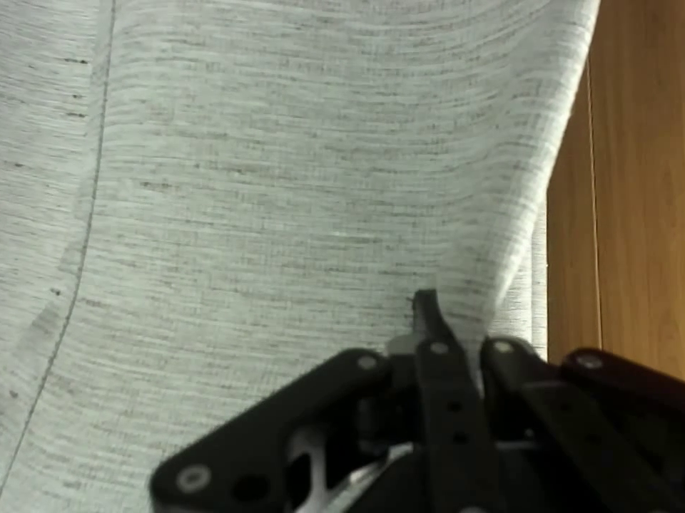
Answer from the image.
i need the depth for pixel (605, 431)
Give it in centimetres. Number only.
9.1
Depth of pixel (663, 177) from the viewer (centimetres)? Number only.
122.2
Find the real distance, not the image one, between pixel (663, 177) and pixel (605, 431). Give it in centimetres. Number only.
134.8
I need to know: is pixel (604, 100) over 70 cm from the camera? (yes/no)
yes
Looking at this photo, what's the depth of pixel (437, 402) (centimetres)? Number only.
9.8
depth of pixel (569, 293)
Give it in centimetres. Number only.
147.3
